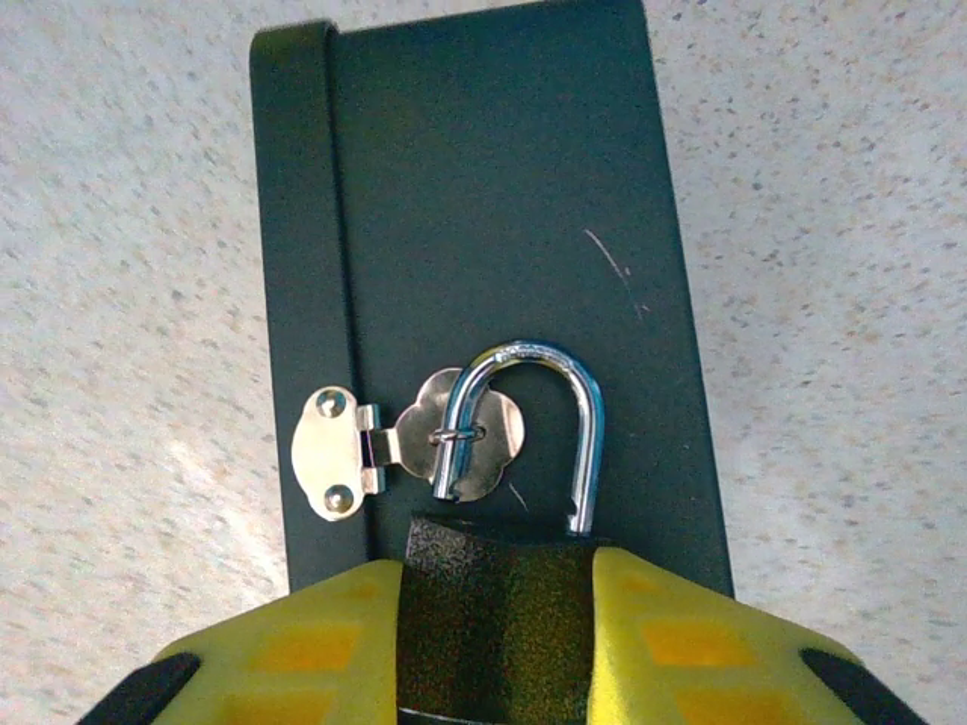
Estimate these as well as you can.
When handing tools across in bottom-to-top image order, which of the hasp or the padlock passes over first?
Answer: the padlock
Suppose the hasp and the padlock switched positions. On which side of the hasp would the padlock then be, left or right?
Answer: left
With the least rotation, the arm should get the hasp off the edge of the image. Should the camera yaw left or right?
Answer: right
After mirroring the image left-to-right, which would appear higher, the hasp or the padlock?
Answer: the hasp
